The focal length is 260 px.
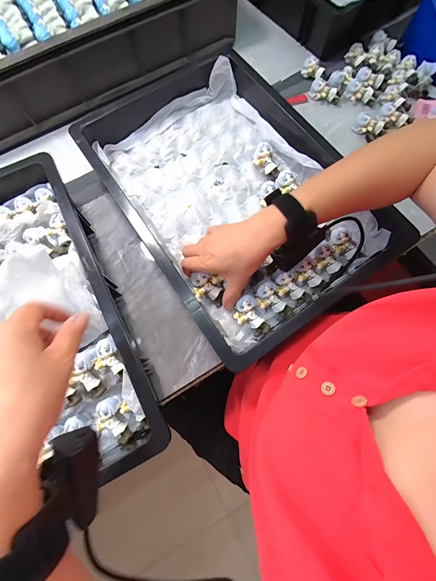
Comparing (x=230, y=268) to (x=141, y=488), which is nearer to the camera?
(x=230, y=268)

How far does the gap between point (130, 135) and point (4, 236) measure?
263mm

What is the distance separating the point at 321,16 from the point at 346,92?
0.432ft

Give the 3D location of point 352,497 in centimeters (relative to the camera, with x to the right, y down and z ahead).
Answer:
(8.8, 13.6, 16.7)

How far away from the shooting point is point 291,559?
156 mm

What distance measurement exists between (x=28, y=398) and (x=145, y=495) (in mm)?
1241

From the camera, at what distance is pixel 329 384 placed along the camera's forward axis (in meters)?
0.224

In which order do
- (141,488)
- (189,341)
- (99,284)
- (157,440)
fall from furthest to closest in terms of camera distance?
(141,488) > (189,341) > (99,284) > (157,440)

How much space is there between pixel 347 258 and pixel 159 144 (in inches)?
14.83

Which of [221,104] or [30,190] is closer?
[30,190]

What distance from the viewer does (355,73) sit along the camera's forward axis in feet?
1.574

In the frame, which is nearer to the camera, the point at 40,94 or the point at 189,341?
the point at 189,341

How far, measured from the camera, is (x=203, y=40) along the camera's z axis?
20.06 inches

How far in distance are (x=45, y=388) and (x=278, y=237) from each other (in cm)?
24.8

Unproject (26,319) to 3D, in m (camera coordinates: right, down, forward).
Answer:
(-0.139, 0.021, 0.185)

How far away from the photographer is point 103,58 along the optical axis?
1.521 ft

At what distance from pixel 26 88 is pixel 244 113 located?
0.371 m

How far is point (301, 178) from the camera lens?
0.422 meters

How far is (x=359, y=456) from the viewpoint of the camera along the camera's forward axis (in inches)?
7.17

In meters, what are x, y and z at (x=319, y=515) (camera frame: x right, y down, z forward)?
(0.066, 0.145, 0.165)

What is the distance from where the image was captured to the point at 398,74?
44.9 centimetres

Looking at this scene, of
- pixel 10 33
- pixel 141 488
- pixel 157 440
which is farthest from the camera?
pixel 141 488

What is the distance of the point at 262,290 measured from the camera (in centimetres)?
36.5
